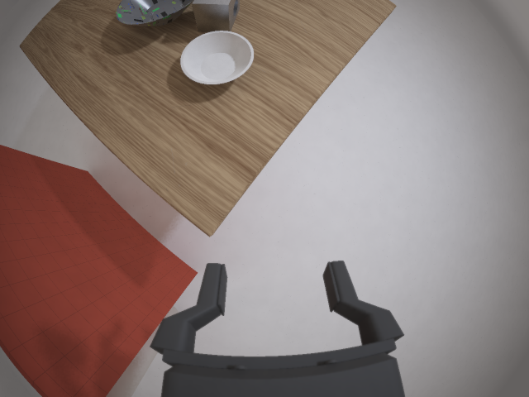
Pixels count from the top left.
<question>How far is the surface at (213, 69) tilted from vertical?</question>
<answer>90°</answer>
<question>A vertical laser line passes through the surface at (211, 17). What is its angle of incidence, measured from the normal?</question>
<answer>90°</answer>
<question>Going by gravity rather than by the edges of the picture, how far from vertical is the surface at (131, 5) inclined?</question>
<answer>41°</answer>
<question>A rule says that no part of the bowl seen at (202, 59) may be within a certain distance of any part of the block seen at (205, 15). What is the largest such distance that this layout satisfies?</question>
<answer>19 mm</answer>
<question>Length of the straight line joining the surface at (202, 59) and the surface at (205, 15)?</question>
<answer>63 mm</answer>
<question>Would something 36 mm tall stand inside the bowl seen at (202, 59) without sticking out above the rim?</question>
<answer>nope</answer>
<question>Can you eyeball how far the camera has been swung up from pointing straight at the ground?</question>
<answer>6°</answer>
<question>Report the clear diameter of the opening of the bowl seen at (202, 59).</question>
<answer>80 mm</answer>
